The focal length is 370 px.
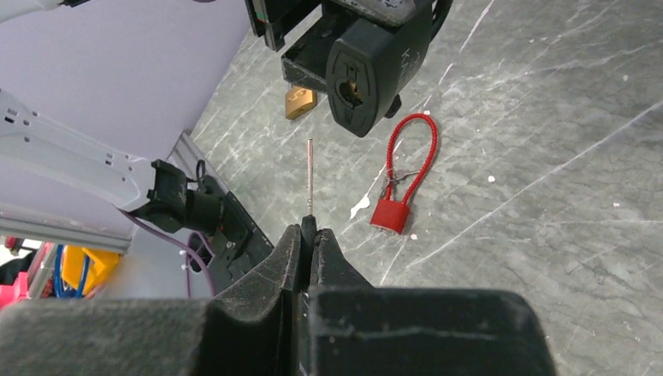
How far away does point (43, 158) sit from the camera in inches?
15.82

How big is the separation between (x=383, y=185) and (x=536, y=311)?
195 millimetres

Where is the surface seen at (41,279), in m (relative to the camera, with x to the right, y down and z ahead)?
(-0.938, 0.296, 1.179)

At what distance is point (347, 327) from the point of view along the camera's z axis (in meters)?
0.03

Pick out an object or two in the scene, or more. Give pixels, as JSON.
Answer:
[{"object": "key", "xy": [310, 177]}]

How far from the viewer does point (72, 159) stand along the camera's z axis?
0.42 metres

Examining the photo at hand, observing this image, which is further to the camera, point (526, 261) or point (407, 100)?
point (407, 100)

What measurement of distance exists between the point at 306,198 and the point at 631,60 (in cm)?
36.9

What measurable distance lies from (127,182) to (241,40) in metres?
0.45

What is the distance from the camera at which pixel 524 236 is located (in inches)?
12.56

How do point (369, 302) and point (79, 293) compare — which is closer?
point (369, 302)

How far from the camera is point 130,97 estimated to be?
2.396 feet

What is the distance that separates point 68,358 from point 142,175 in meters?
0.52

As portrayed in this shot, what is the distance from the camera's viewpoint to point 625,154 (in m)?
0.29

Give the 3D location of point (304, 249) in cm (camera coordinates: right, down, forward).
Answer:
(-0.9, 2.0, 11.9)

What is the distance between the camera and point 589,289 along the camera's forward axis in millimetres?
279

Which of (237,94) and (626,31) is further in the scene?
(237,94)

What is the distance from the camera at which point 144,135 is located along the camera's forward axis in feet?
2.56
